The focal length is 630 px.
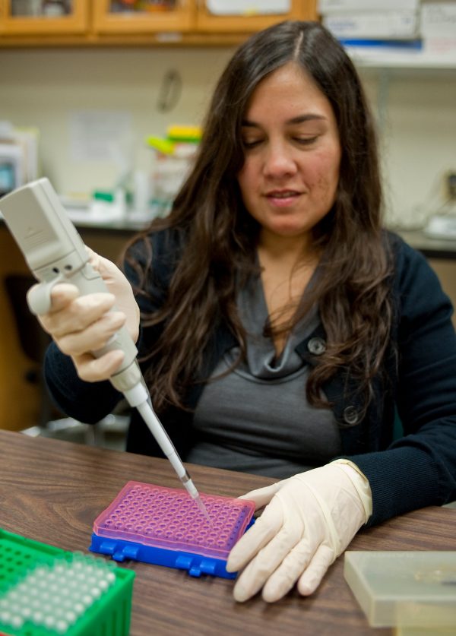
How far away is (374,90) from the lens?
2.40 metres

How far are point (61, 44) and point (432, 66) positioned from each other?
1.48 metres

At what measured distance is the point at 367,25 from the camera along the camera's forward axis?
211 centimetres

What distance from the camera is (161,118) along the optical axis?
107 inches

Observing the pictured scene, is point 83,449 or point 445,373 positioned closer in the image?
point 83,449

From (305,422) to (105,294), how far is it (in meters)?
0.54

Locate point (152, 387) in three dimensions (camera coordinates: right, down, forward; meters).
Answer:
(-0.13, 0.12, 1.09)

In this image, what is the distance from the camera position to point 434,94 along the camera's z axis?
2340 millimetres

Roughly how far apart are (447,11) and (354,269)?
144 cm

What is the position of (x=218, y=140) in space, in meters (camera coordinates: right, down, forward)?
(-0.02, -0.32, 1.14)

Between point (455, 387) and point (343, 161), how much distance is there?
1.46 feet

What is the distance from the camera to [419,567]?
609 mm

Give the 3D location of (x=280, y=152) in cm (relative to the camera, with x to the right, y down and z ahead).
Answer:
(9, -28, 107)

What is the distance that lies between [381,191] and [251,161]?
295mm

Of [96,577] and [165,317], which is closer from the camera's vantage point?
[96,577]

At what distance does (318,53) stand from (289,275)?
388 millimetres

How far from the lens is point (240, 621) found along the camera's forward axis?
566 mm

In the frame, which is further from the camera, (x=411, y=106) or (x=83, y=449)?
(x=411, y=106)

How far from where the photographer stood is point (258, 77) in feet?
3.45

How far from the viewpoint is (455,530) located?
0.73 m

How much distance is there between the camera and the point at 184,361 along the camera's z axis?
1087 mm

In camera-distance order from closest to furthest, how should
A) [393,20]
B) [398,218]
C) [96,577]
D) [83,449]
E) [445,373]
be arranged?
[96,577] → [83,449] → [445,373] → [393,20] → [398,218]

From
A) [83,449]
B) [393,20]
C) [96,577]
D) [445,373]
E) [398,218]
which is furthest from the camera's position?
[398,218]
